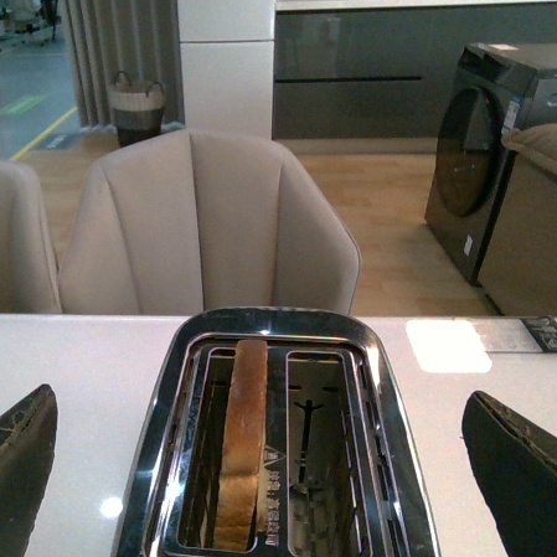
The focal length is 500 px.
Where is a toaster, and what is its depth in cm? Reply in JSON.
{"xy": [276, 351], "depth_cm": 34.2}
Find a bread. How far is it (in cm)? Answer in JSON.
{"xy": [240, 438], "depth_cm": 24.0}
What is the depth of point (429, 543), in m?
0.226
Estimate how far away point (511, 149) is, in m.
1.744
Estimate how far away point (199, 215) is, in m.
0.867
